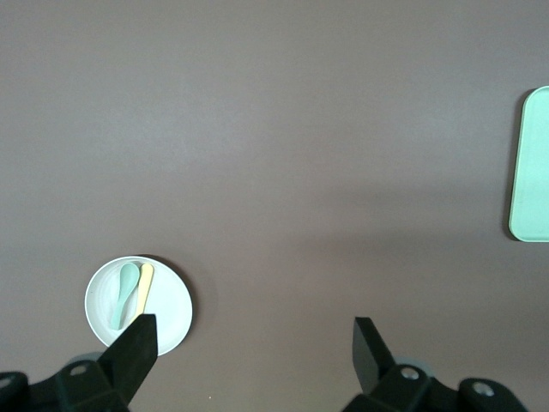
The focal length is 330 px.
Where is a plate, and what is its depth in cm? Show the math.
Position in the image: (168, 300)
Edges: (86, 294), (191, 313)
Span in the image = sqrt((191 - 86)^2 + (313 - 294)^2) = 107 px
Physical span: about 19.8 cm
Distance from the camera = focal length * physical span / span in the image = 330 * 19.8 / 107 = 61.1 cm
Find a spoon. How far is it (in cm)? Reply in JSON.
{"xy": [130, 270], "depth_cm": 59.8}
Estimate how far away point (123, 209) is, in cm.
60.3
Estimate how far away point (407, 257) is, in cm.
60.4
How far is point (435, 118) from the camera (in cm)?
56.8
